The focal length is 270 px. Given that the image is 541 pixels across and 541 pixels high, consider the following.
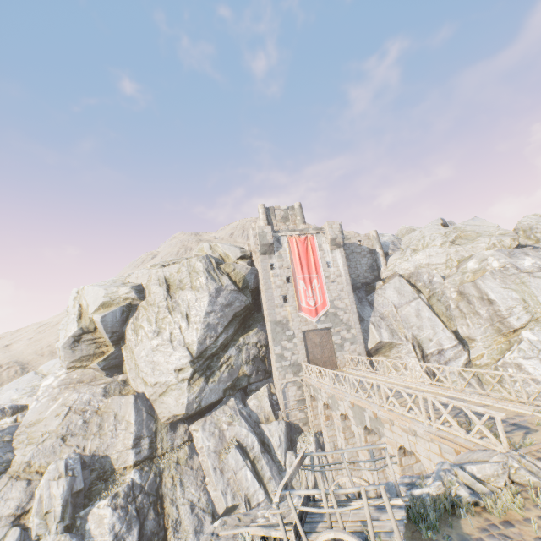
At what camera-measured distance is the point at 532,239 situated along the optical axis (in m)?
25.4

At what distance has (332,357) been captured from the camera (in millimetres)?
25906

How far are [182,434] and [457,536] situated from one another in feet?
68.6

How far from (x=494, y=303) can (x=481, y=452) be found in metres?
20.8

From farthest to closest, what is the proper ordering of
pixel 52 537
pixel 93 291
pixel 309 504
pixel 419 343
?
pixel 93 291 > pixel 419 343 > pixel 52 537 > pixel 309 504

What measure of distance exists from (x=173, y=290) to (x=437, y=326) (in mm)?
25744

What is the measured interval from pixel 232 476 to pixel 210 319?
1169 cm

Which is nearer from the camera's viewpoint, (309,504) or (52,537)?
(309,504)

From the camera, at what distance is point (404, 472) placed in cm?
1228

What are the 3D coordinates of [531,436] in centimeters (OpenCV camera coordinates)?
(808, 515, 838)

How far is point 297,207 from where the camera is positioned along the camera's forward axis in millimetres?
34500

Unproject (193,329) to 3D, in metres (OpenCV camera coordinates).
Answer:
(-6.65, 5.11, 23.53)

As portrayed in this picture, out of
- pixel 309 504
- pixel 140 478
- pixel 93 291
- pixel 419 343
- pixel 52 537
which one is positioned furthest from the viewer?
pixel 93 291

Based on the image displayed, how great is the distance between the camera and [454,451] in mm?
9008

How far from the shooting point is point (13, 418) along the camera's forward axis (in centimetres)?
2172

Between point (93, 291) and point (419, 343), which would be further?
point (93, 291)

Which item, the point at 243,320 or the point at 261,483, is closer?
the point at 261,483

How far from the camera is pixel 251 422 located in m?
22.4

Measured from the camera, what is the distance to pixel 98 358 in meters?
26.1

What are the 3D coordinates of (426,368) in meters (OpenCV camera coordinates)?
(14.13, 8.92, 24.50)

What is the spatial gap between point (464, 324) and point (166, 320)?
2769 cm

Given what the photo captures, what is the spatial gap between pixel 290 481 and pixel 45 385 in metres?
29.0

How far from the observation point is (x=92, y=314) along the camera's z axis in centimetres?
2575
